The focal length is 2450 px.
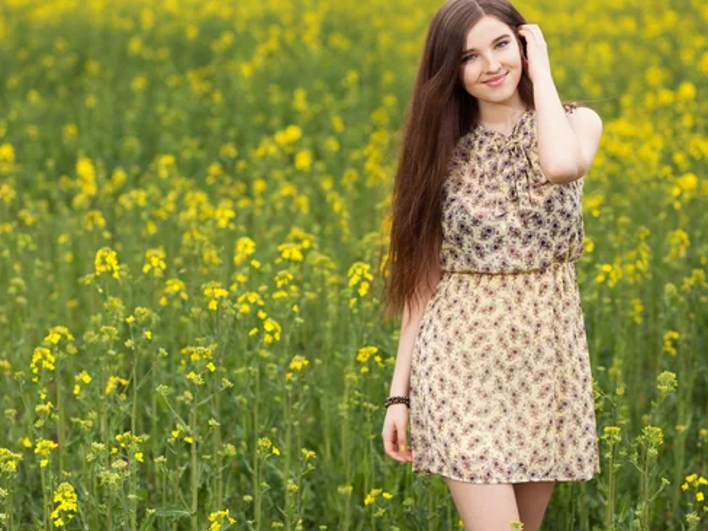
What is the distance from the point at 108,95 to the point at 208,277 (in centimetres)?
933

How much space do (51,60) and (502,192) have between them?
15.9 m

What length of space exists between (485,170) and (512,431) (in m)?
0.65

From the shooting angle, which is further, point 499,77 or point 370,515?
point 370,515

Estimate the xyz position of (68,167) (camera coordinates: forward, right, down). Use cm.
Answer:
(1723, -201, -69)

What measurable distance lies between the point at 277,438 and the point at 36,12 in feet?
57.6

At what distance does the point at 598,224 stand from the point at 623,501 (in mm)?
5365

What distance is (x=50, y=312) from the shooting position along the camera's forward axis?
33.5ft

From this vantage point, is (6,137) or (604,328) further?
(6,137)

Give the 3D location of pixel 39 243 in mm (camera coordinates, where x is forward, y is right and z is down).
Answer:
(13000, -1667, -119)

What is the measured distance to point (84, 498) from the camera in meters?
6.54

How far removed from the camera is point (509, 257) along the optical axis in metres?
5.54

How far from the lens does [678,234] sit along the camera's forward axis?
909 centimetres

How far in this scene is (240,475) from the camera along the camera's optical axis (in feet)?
25.8

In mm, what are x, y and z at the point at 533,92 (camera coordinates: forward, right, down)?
(5714, 418, -404)

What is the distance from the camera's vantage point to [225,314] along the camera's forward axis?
669 centimetres

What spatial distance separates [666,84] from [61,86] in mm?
5031

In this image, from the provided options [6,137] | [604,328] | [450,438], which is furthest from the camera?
[6,137]

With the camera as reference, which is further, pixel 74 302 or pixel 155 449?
pixel 74 302

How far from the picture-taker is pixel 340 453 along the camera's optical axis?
26.0 feet

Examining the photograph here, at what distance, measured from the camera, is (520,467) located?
5401 mm

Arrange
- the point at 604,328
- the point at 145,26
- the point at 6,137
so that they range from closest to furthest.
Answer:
the point at 604,328 < the point at 6,137 < the point at 145,26

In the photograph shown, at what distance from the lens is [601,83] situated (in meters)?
19.3
